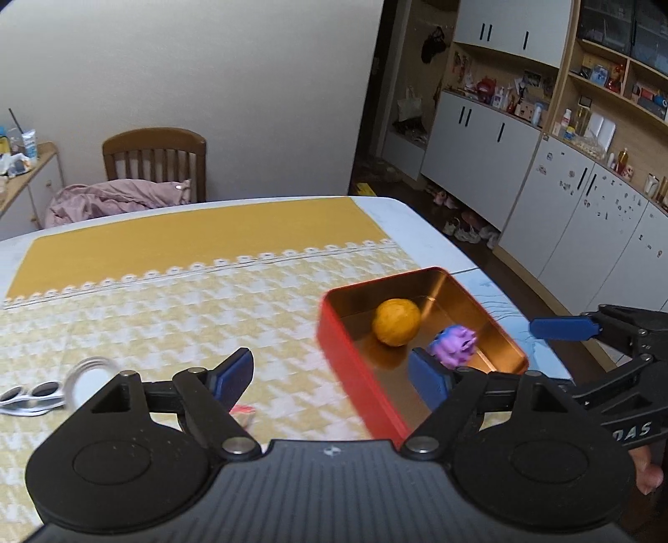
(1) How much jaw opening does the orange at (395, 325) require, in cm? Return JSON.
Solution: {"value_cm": 5.2}
